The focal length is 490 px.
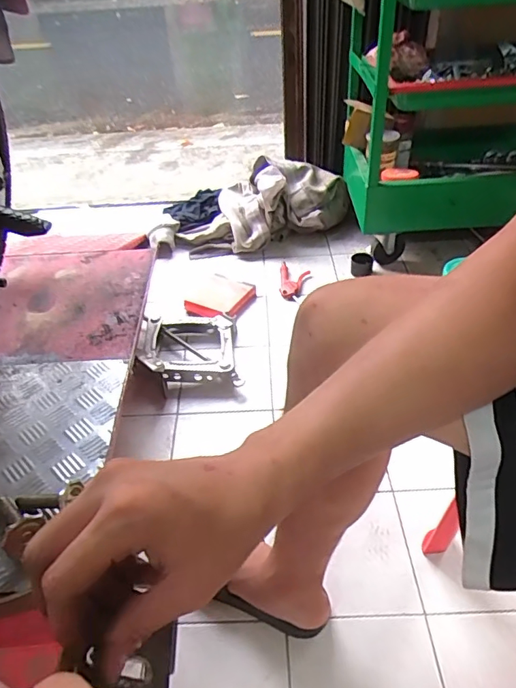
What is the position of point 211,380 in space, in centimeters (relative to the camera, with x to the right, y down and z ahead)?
(-9.7, 7.6, 101.6)

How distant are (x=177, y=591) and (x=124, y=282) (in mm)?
862

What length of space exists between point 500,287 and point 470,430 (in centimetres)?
10.4

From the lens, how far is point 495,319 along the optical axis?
29.6cm

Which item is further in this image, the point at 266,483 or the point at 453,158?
the point at 453,158

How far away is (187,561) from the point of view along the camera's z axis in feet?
0.77

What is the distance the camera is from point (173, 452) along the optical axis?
930 millimetres

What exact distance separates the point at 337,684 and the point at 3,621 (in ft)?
1.39

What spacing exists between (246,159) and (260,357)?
1.23 m

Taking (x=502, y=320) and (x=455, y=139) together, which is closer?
(x=502, y=320)

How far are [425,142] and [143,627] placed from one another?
1439 millimetres

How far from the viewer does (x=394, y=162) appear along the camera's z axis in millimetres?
1302

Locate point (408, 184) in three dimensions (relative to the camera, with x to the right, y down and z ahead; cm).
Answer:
(36.4, -38.6, 118.9)

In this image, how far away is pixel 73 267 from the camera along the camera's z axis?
42.04 inches

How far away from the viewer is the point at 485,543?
376mm

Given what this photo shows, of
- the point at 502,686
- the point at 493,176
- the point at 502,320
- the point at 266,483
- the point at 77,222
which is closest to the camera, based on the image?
the point at 266,483

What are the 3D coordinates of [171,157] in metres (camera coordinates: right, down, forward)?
(-0.354, -0.765, 2.013)

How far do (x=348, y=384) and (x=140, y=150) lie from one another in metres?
1.98

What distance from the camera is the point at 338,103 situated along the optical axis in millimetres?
1441

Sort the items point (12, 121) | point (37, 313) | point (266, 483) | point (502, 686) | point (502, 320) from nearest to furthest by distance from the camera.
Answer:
point (266, 483)
point (502, 320)
point (502, 686)
point (37, 313)
point (12, 121)

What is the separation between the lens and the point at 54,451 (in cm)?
70.6

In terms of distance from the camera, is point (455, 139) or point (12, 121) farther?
point (12, 121)

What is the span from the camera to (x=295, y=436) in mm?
281
